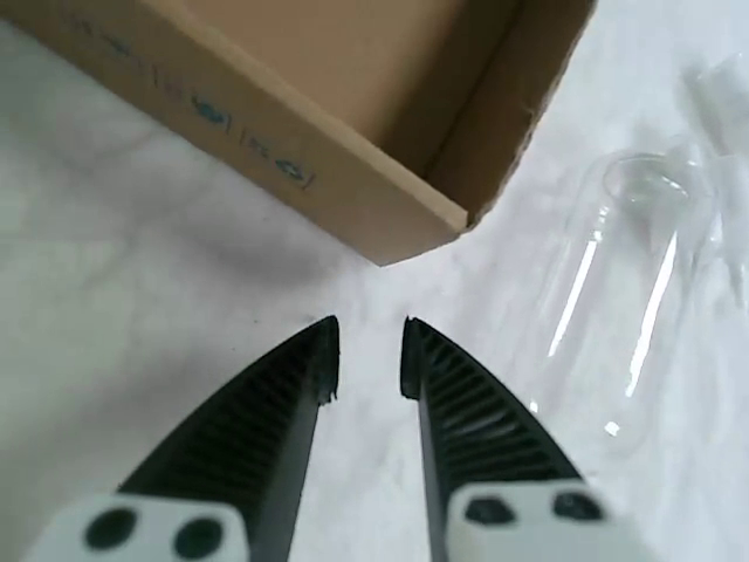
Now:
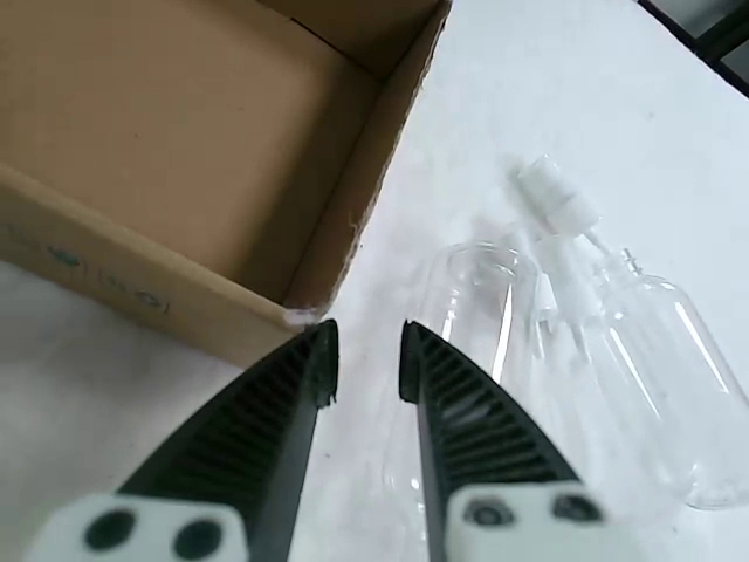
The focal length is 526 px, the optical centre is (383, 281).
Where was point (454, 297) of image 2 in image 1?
[603, 216]
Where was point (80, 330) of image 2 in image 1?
[210, 198]
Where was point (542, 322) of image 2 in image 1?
[696, 255]
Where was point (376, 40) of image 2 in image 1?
out of view
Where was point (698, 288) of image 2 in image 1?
out of view
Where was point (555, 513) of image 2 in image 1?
on the gripper
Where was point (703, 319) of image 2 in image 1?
out of view
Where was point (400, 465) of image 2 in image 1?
[519, 386]
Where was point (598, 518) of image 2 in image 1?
on the gripper
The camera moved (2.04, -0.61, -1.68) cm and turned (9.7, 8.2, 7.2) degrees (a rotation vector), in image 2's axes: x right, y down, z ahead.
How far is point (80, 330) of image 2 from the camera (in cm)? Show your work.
Match in image 1: (210, 198)
Lens distortion: small
Corrected for the turn = (210, 198) rotated by (-9.7, -8.2, -7.2) degrees = (120, 314)
Shift in x = 120 - 80 = 40 px
Pixels from centre = 120 - 383 = -263 px
Depth = (focal length · move right - pixels from centre · move ahead) / shift = (526 · 2.04 - (-263) · (-1.68)) / 40 = (1073.04 - 441.84) / 40 = 631.2 / 40 = 15.8 cm
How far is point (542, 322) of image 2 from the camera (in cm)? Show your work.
Match in image 1: (696, 255)
Lens distortion: small
Corrected for the turn = (696, 255) rotated by (-9.7, -8.2, -7.2) degrees = (602, 311)
Shift in x = 602 - 542 = 60 px
Pixels from centre = 602 - 383 = 219 px
Depth = (focal length · move right - pixels from centre · move ahead) / shift = (526 · 2.04 - 219 · (-1.68)) / 60 = (1073.04 - (-367.92)) / 60 = 1440.96 / 60 = 24.0 cm
